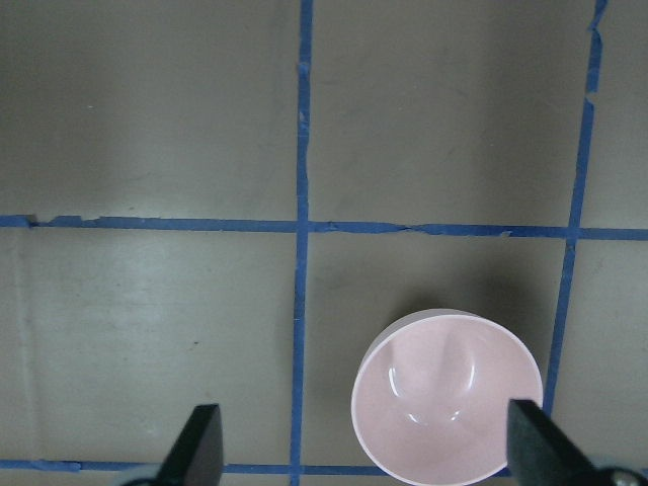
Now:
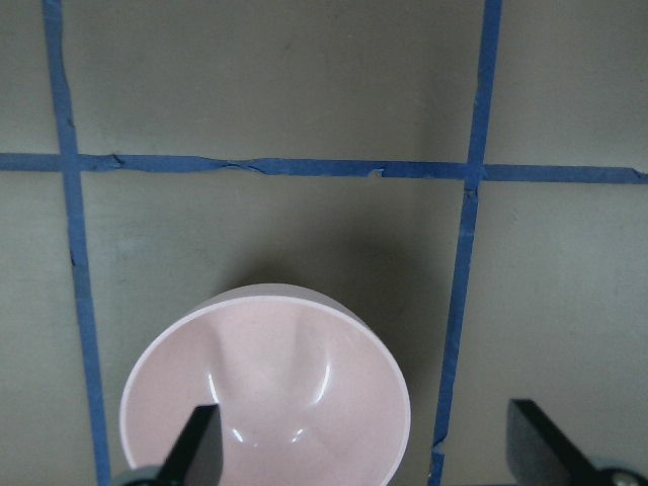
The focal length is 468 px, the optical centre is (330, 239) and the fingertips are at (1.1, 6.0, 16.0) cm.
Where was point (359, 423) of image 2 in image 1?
[499, 409]
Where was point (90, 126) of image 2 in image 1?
[318, 202]
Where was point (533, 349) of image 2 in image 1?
[614, 360]
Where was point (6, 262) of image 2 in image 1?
[252, 294]
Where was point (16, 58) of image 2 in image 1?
[277, 160]
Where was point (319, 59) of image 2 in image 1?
[471, 159]
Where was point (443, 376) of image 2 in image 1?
[548, 380]
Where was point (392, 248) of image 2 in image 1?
[514, 285]
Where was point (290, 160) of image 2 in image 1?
[447, 225]
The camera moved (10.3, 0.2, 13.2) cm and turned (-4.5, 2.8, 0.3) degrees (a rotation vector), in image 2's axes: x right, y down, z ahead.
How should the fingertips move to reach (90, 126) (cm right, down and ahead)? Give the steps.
Match in image 1: (318, 202)
Lens distortion: small
With the camera's turn undone = (318, 202) rotated by (4.5, -2.8, -0.3) degrees = (295, 165)
Parallax in x = 295 - 90 = 205 px
Pixels from centre = 295 - 330 = -35 px
Depth = (focal length · move right - pixels from centre · move ahead) / parallax = (468 · 10.3 - (-35) · 13.2) / 205 = (4820.4 - (-462)) / 205 = 5282.4 / 205 = 25.8 cm
Right of the camera = (x - centre x) · depth / focal length = (90 - 330) · 25.8 / 468 = -13.2 cm
Down from the camera = (y - centre y) · depth / focal length = (126 - 239) · 25.8 / 468 = -6.2 cm
Offset = (right, down, depth) - fingertips = (-13.2, -6.2, 25.8) - (1.1, 6.0, 16.0) = (-14.3, -12.2, 9.8) cm
Between the fingers? no
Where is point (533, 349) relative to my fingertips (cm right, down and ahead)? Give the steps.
Match in image 1: (614, 360)
Lens distortion: small
With the camera's turn undone = (614, 360) rotated by (4.5, -2.8, -0.3) degrees = (580, 317)
Parallax in x = 580 - 533 = 47 px
Pixels from centre = 580 - 330 = 250 px
Depth = (focal length · move right - pixels from centre · move ahead) / parallax = (468 · 10.3 - 250 · 13.2) / 47 = (4820.4 - 3300) / 47 = 1520.4 / 47 = 32.3 cm
Right of the camera = (x - centre x) · depth / focal length = (533 - 330) · 32.3 / 468 = 14.0 cm
Down from the camera = (y - centre y) · depth / focal length = (349 - 239) · 32.3 / 468 = 7.6 cm
Offset = (right, down, depth) - fingertips = (14.0, 7.6, 32.3) - (1.1, 6.0, 16.0) = (12.9, 1.6, 16.3) cm
Between the fingers? no
